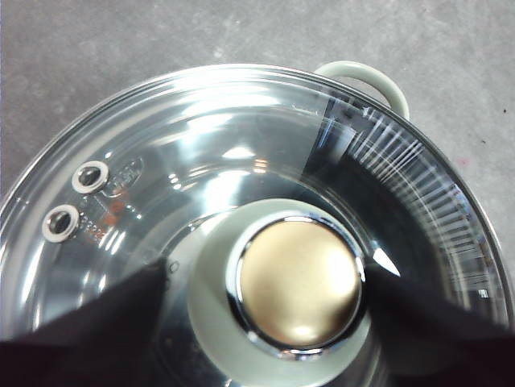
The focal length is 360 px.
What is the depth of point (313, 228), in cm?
12.1
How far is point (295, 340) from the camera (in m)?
0.11
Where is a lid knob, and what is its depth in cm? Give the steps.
Location: (299, 282)
Edge pixels: (254, 238), (344, 327)
Size in pixels = sqrt((344 - 254)^2 + (327 - 238)^2) = 127 px
True size: about 3.8 cm
Depth = focal length * true size / size in pixels = 360 * 3.8 / 127 = 10.8 cm
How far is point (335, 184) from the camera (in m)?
0.24
